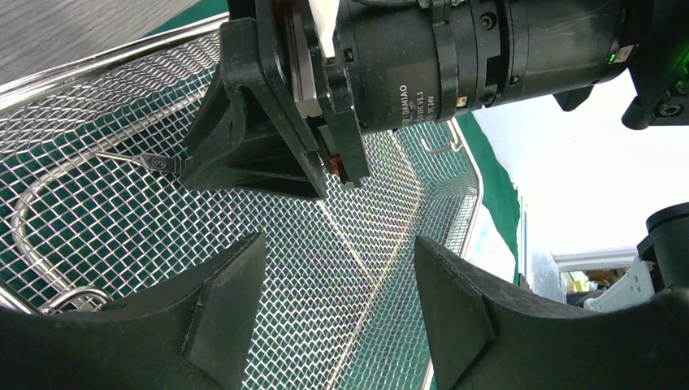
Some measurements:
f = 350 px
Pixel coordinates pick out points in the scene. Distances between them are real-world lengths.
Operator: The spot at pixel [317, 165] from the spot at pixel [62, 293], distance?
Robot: Approximately 5.0 in.
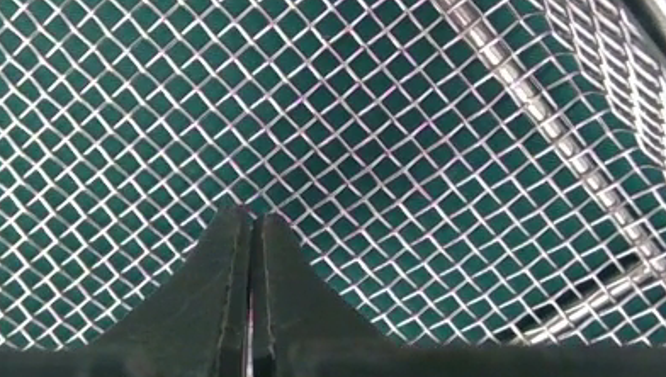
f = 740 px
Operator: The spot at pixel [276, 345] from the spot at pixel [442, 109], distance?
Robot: Approximately 3.3 in.
